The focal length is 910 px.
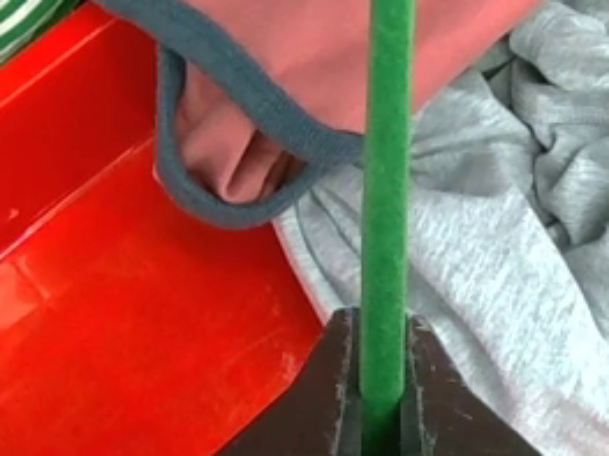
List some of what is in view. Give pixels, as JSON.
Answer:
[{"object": "green hanger", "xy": [399, 3]}]

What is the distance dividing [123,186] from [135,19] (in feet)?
0.346

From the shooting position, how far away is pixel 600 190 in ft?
1.042

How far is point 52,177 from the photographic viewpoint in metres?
0.369

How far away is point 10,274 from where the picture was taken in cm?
38.2

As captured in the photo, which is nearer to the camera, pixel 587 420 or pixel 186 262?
pixel 587 420

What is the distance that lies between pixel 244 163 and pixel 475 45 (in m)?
0.084

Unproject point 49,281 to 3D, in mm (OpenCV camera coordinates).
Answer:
(-102, 21, 379)

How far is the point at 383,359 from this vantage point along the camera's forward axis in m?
0.106

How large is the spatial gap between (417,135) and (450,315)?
77 millimetres

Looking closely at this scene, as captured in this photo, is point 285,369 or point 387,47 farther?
point 285,369

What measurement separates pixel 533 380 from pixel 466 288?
0.035m

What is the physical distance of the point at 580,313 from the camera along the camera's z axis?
278 mm

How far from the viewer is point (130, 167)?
38.9 cm

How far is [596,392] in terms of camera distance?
26.9 centimetres

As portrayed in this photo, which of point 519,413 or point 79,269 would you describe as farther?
point 79,269

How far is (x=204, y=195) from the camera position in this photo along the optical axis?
0.300 metres

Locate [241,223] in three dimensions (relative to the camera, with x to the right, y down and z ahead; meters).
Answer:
(-0.021, -0.002, 0.312)
